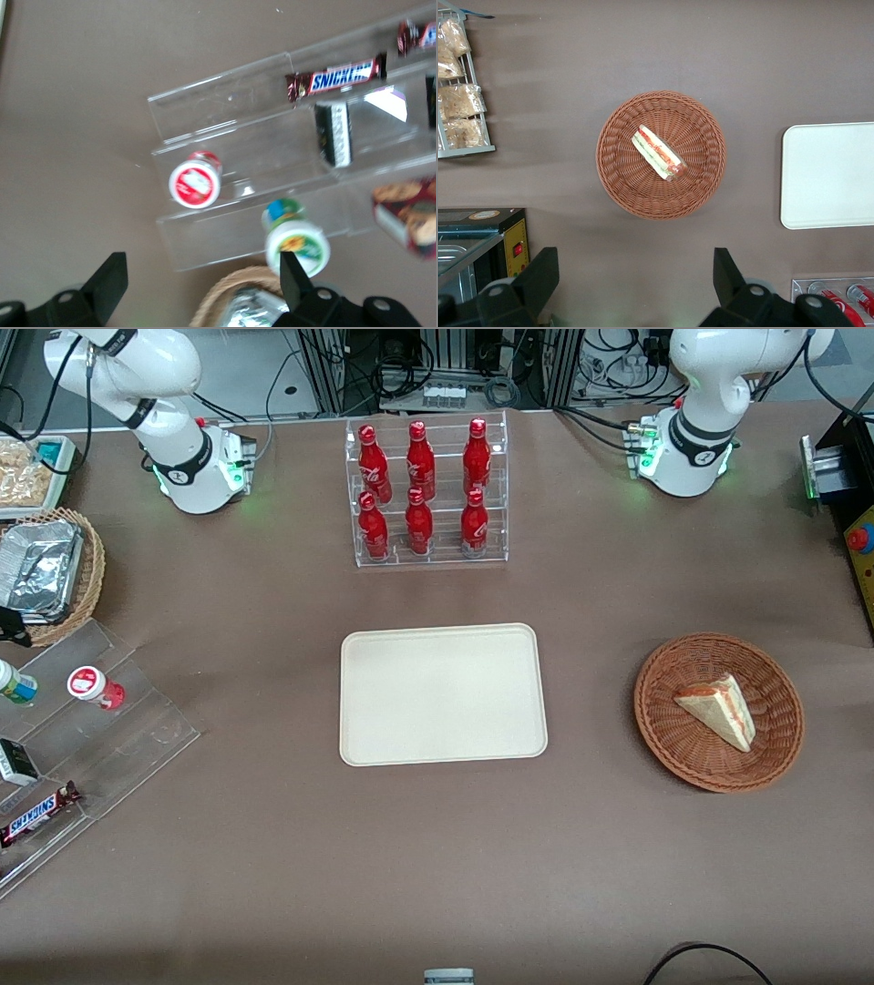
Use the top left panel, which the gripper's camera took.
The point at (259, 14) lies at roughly 40.8 cm from the camera.
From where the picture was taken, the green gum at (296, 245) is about 24.2 cm away.
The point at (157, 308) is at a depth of 54.9 cm.
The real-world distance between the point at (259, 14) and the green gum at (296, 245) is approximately 35.3 cm.
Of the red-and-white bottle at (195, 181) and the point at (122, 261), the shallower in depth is the point at (122, 261).
